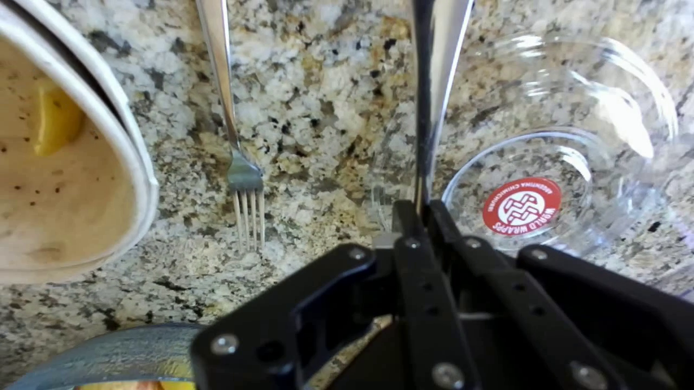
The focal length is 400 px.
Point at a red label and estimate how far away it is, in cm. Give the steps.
Pixel: (522, 206)
Opposite edges: (483, 219), (561, 193)
Span in the image = √((561 − 483)² + (219 − 193)²) = 82 px
Real span ≈ 5.3 cm
Distance = focal length × real span ÷ span in the image = 400 × 5.3 ÷ 82 = 25.9 cm
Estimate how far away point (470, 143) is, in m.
0.285
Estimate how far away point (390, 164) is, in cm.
29.0
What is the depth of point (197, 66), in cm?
23.7
